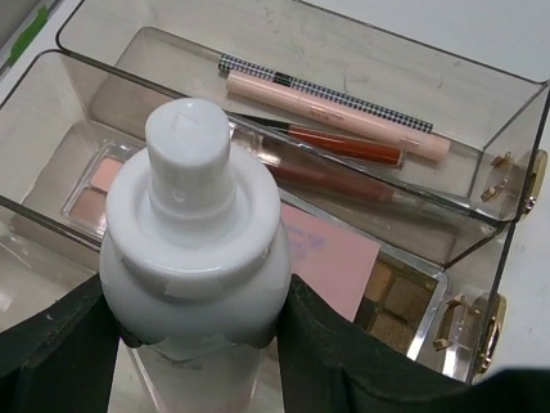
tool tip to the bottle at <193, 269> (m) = 0.053
